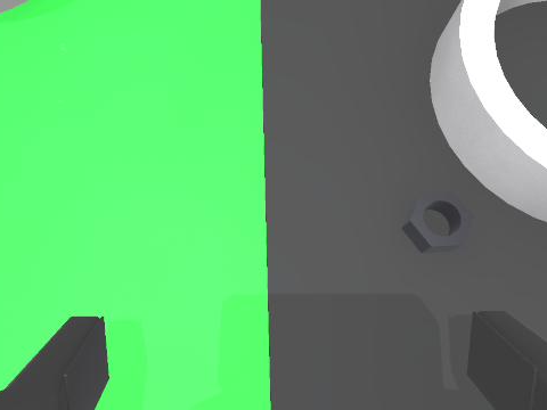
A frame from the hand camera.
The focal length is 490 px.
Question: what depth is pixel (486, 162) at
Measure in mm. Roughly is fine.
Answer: about 148 millimetres

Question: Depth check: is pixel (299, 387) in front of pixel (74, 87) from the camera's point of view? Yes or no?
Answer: yes

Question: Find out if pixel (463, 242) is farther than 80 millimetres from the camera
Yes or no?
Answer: yes

